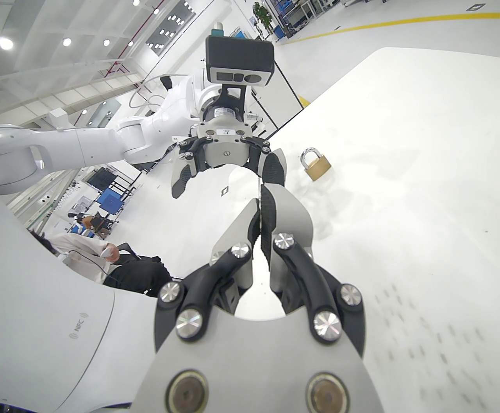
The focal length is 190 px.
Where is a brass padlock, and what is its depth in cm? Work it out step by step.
Location: (320, 165)
Opposite edges: (305, 169), (323, 155)
Size in the image = √((323 − 305)² + (169 − 155)²) = 23 px
Physical size ≈ 4.2 cm
Depth = focal length × physical size ÷ size in the image = 190 × 4.2 ÷ 23 = 34.7 cm
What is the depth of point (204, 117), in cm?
27.8
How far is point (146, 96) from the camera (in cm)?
546.9
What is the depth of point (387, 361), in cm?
15.6
